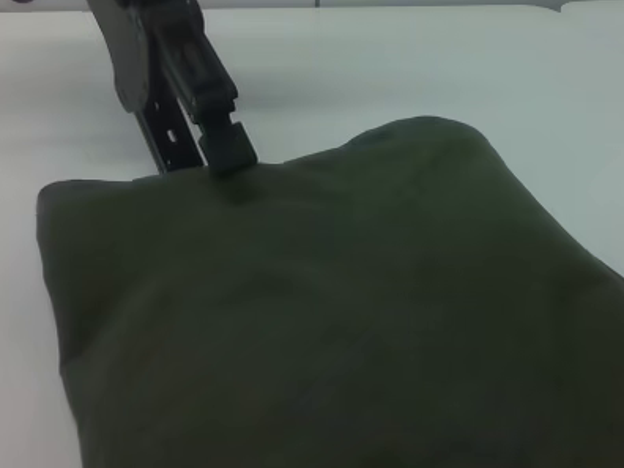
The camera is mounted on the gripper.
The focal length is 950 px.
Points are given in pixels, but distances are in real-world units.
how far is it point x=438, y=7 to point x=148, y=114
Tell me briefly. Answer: About 394 millimeters, straight-line.
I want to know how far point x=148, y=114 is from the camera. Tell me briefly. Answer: Its depth is about 488 millimeters.
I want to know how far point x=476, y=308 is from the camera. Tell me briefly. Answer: Roughly 388 millimeters from the viewpoint.
